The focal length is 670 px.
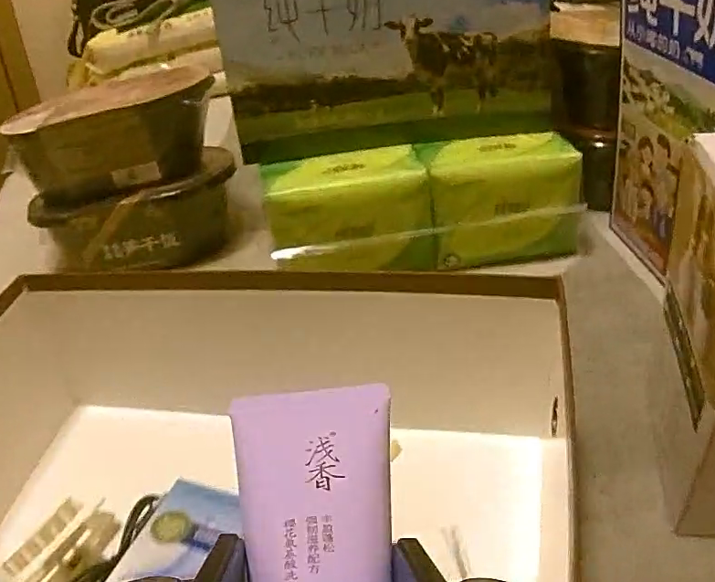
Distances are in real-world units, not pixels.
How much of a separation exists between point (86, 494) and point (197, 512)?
11.7 cm

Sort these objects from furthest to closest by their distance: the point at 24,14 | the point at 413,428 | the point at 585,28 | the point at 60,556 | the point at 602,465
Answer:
the point at 24,14 > the point at 585,28 > the point at 413,428 > the point at 602,465 > the point at 60,556

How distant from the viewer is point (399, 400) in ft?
1.350

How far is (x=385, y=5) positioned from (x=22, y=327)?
0.364 metres

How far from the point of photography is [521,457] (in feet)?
1.302

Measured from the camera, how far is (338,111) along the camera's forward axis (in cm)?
56.0

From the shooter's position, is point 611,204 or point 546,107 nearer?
point 546,107

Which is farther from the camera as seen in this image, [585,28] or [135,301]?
[585,28]

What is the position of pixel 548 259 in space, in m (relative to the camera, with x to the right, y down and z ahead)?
(0.167, -0.031, 0.584)

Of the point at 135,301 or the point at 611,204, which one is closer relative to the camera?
the point at 135,301

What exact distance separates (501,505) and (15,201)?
77.7cm

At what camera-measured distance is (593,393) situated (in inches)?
17.32

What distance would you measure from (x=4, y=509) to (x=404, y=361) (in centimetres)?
27.7

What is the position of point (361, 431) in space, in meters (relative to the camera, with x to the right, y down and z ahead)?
(0.001, 0.032, 0.154)

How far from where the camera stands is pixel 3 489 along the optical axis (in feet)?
1.278

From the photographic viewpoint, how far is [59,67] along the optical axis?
5.293ft

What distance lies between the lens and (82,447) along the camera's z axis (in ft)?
1.445

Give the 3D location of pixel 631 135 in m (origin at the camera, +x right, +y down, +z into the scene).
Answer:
(0.234, -0.138, 0.545)

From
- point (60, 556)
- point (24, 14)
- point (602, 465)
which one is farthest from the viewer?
point (24, 14)

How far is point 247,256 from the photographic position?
0.642 meters

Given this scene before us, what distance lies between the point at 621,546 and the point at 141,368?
1.051ft

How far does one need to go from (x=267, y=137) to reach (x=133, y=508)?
0.329 m

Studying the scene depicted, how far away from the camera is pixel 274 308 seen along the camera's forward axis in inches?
15.34
